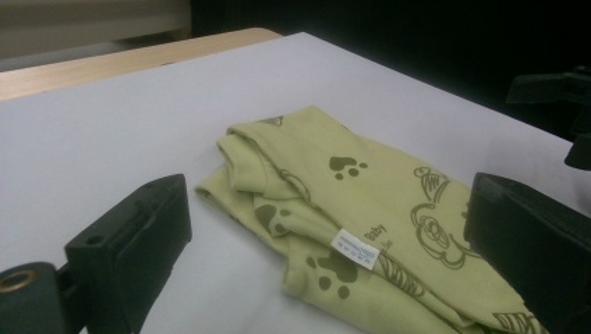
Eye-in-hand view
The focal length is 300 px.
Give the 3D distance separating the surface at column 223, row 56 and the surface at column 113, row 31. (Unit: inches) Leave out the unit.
48.8

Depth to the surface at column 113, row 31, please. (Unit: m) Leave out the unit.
1.309

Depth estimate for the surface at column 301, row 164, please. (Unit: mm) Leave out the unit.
221

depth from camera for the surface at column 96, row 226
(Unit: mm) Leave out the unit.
64

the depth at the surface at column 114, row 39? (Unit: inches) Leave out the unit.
52.3

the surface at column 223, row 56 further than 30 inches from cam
No

